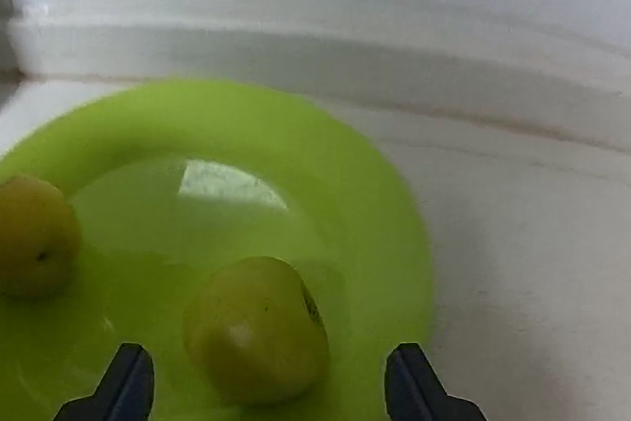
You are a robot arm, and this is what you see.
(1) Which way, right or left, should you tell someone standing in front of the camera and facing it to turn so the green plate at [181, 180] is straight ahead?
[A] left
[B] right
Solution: B
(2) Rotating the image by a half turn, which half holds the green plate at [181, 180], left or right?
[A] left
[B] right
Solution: B
